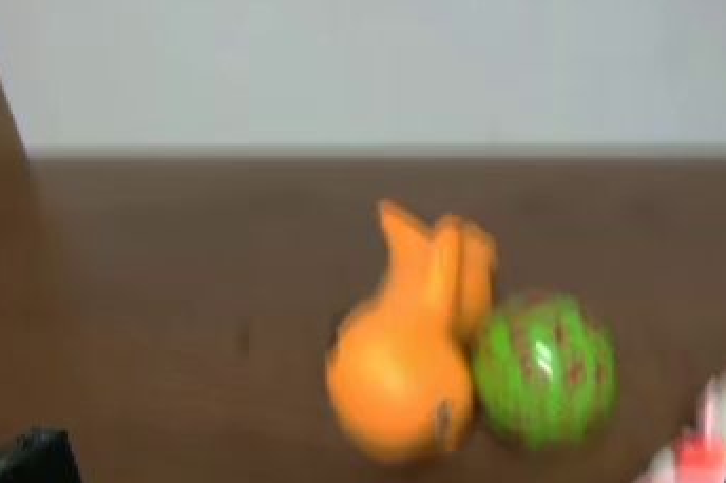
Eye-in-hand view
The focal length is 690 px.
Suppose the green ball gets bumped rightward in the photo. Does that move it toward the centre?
No.
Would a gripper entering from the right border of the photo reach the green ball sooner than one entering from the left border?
Yes.
